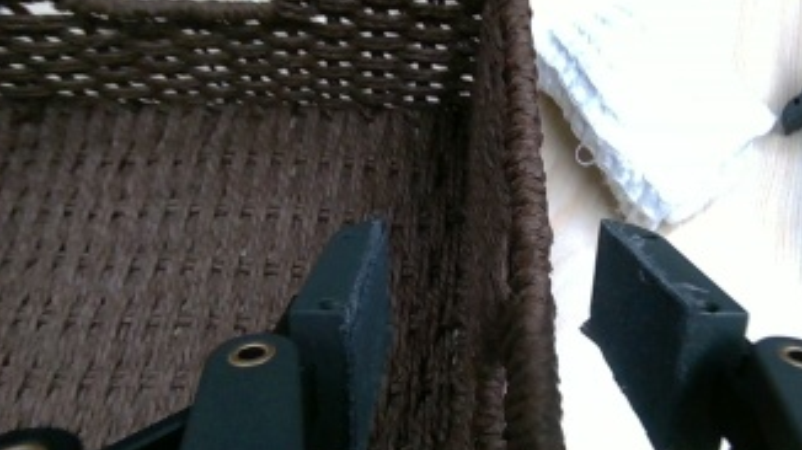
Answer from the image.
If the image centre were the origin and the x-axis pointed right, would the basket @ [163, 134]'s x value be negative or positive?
Negative.
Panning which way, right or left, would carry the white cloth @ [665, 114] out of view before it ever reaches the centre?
Left.
